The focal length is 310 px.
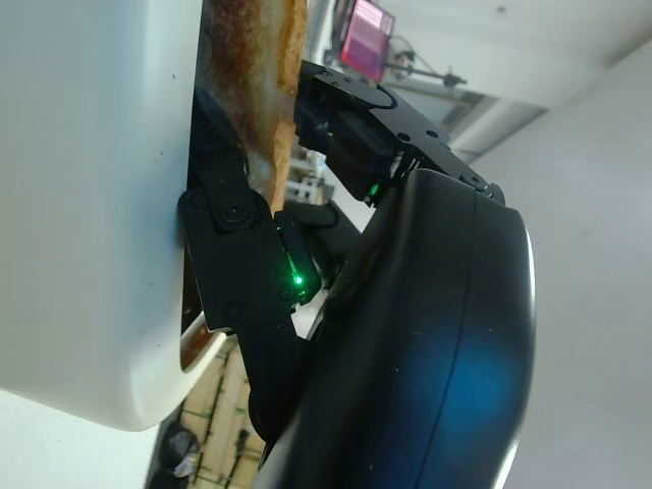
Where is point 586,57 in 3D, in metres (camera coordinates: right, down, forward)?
(2.470, -1.684, 2.740)

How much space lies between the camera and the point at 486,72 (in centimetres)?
312.9

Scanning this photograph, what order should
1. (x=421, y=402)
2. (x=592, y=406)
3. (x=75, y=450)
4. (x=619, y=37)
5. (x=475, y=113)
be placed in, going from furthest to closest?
1. (x=475, y=113)
2. (x=619, y=37)
3. (x=592, y=406)
4. (x=75, y=450)
5. (x=421, y=402)

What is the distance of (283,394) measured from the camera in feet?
0.221

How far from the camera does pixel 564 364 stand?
7.157ft

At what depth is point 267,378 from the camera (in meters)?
0.068

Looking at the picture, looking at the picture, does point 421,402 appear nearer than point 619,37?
Yes

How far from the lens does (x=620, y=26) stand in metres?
2.422

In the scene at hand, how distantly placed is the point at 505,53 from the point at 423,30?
0.824 meters

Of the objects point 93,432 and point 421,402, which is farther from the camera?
point 93,432

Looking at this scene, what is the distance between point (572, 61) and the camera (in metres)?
2.817

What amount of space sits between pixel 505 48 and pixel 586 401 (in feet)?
9.882

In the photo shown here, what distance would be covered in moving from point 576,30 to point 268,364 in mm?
3818

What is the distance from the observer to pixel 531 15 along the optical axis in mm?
2554

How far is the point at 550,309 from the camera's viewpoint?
242.5 cm

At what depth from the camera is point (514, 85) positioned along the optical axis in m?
3.182

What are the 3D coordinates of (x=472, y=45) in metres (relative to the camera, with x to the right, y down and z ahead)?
(1.479, -1.869, 2.913)

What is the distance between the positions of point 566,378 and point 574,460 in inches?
20.17

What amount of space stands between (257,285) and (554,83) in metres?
4.164

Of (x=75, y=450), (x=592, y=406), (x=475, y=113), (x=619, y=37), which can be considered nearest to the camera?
(x=75, y=450)

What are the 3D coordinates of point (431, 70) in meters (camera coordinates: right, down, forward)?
(1.207, -1.800, 3.243)

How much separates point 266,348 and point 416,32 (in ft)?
11.865
